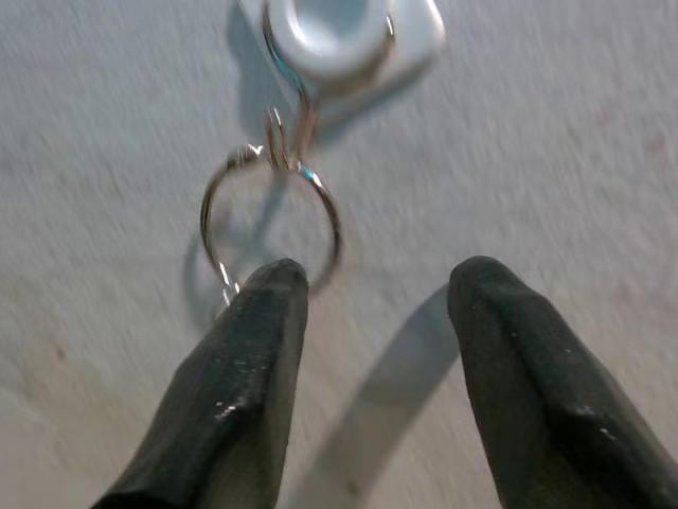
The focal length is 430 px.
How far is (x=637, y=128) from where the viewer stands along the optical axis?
0.10 m

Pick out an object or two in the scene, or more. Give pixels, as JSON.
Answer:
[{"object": "key ring", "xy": [272, 222]}]

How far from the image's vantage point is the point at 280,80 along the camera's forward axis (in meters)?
0.11

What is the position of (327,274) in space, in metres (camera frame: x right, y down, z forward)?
(-0.003, 0.007, 0.126)

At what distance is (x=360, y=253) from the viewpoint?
0.398 feet

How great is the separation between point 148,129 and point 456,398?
123mm

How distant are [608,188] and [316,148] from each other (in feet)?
0.24

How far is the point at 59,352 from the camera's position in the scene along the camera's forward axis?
0.563 ft

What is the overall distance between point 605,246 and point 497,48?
0.176 ft

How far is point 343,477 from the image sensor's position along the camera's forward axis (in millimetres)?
146

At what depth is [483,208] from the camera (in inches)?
4.27

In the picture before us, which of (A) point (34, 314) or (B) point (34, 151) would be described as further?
(A) point (34, 314)

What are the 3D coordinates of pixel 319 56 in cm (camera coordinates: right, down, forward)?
(-0.4, -4.6, 10.2)

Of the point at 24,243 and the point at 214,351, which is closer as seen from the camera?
the point at 214,351

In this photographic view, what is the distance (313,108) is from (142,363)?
0.11m

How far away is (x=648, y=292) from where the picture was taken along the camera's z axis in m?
0.10

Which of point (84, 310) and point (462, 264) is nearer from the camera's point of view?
point (462, 264)

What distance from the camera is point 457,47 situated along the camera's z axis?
0.10 m
